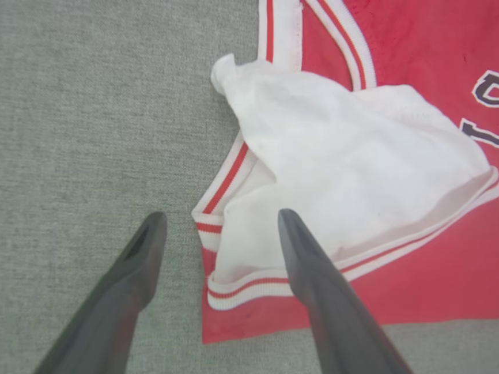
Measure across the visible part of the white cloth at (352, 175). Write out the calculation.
Physical size ≈ 12.8 cm
Edges: (249, 174), (498, 178)
Size in pixels = √((498 - 249)² + (178 - 174)²) = 249 px
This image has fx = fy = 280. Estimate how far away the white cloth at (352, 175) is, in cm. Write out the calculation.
Distance from the camera = focal length · physical size / size in pixels = 280 · 12.8 / 249 = 14.4 cm
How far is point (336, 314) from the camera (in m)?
0.065
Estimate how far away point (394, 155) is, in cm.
13.6
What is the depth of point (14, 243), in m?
0.121
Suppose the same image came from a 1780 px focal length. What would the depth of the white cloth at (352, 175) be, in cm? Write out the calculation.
Distance from the camera = focal length · physical size / size in pixels = 1780 · 12.8 / 249 = 91.5 cm
